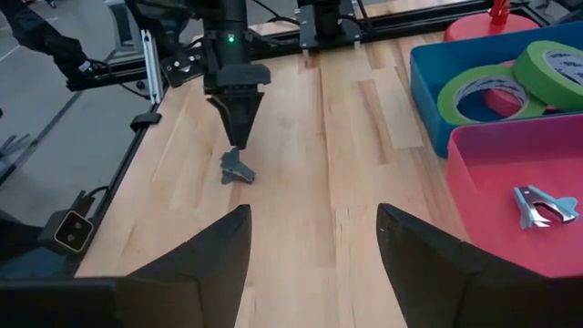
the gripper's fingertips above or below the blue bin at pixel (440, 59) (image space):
below
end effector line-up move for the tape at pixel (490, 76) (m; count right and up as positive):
[0.266, 0.029]
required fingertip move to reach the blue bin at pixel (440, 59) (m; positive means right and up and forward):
[0.222, 0.051, 0.387]
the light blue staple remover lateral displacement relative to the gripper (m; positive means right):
0.251
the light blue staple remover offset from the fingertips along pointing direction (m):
0.190
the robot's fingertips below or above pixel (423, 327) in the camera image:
above
